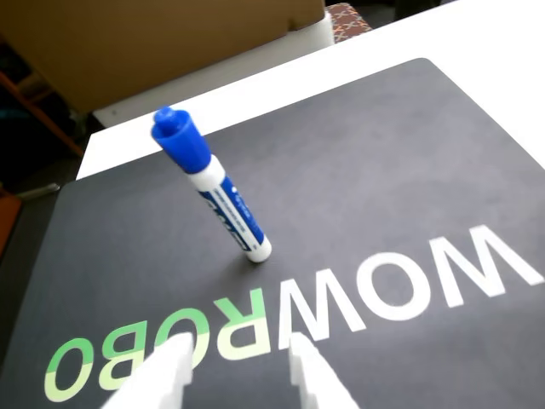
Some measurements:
How far is the spot at pixel (331,239) from me, looking through this camera? (Unit: millimeters) A rough figure will do.
=> Approx. 199 mm.
Which has the larger distance to the camera, the spot at pixel (428,261) or the spot at pixel (431,78)?
=> The spot at pixel (431,78).
Tell me: the spot at pixel (204,261) or the spot at pixel (184,206), which is nearer the camera?
=> The spot at pixel (204,261).
the depth at the spot at pixel (295,240)? (Unit: millimeters) A rough figure will do.
=> Approx. 206 mm.
What is the distance between the camera and the spot at pixel (241,302)? (Unit: millimeters) A rough figure will do.
=> Approx. 192 mm.
